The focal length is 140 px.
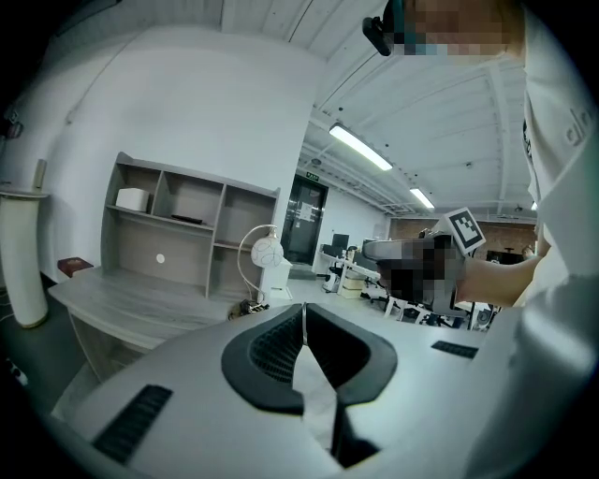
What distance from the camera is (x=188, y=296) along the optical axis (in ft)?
1.754

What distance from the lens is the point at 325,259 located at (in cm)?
402.4

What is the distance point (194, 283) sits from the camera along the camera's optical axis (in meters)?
0.653

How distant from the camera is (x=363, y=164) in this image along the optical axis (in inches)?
109.98

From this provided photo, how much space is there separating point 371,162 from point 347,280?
261.2 cm

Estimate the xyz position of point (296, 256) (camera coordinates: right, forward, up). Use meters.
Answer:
(-0.151, 3.817, -0.548)

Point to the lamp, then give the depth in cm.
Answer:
[262, 258], 54.5 cm

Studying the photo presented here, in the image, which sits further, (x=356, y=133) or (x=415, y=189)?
(x=415, y=189)

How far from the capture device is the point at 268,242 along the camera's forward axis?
1.854ft

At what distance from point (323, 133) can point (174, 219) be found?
2.576 meters

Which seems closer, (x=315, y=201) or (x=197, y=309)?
(x=197, y=309)

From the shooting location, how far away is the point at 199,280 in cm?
66.6

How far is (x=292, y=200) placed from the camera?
11.901ft

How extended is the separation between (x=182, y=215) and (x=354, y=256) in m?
2.973

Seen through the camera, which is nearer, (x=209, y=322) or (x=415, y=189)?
(x=209, y=322)

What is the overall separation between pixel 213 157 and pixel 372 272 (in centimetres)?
264.1

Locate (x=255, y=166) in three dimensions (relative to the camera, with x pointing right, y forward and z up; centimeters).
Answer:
(-27.1, 76.6, 41.4)

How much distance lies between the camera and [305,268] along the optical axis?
12.259ft
